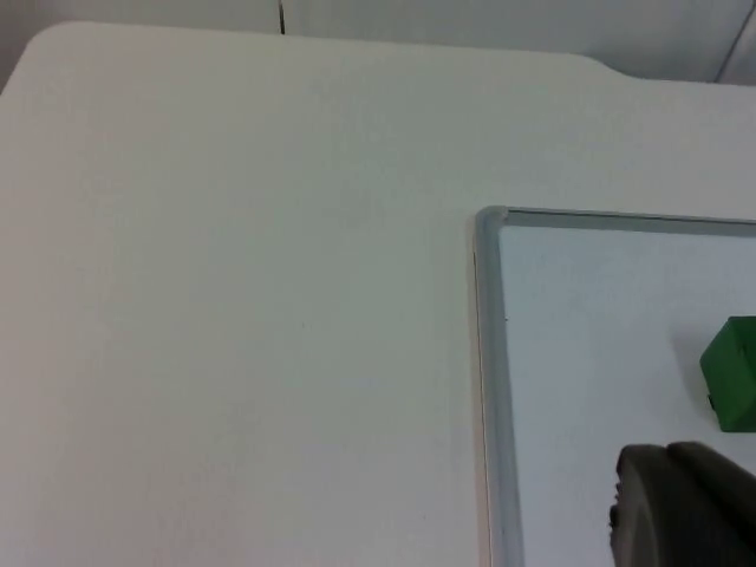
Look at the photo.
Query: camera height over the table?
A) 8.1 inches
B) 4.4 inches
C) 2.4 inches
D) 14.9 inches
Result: D) 14.9 inches
